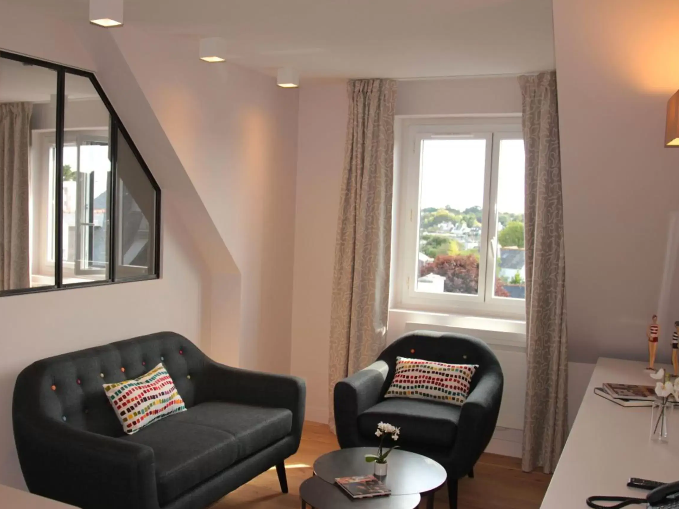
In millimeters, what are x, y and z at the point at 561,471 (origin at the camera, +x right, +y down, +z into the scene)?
(727, 712, 2330)

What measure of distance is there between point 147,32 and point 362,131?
1.79m

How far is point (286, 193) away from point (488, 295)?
5.57 feet

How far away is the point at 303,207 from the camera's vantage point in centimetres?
551

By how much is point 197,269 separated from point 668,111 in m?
3.01

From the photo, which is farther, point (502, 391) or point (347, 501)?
point (502, 391)

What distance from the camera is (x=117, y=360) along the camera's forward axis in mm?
3723

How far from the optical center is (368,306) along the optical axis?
5091mm

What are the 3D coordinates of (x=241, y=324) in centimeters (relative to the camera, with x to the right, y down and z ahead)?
(-68, 48, 483)

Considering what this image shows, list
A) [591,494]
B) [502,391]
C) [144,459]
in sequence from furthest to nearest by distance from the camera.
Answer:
[502,391], [144,459], [591,494]

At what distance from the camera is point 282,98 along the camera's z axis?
525cm

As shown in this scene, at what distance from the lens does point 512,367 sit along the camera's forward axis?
4894 mm

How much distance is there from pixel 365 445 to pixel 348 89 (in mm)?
2542

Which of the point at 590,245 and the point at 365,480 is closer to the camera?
the point at 365,480

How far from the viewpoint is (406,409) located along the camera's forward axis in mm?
4037

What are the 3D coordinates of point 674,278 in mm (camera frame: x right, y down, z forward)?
(1723, 124, 3714)

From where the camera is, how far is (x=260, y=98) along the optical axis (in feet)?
16.3

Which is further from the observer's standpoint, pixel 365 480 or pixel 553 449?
pixel 553 449

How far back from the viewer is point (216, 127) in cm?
448

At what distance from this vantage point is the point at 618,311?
4.02 m

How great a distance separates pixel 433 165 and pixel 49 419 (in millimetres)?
3342

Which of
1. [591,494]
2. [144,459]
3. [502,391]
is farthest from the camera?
[502,391]

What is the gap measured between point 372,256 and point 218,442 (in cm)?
209
